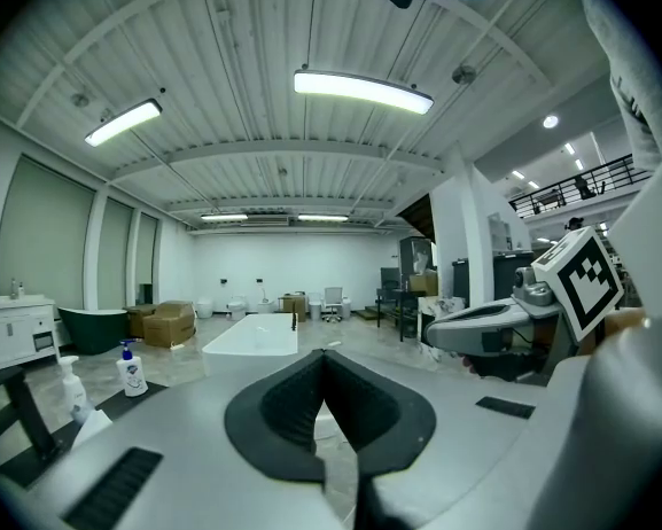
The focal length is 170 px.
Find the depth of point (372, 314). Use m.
4.685 meters
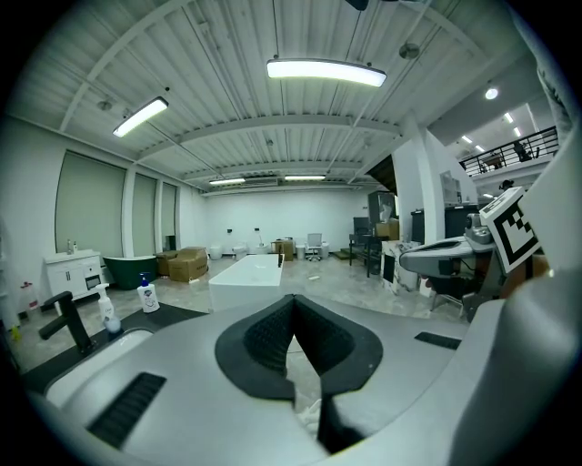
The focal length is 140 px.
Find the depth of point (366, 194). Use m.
5.181 meters
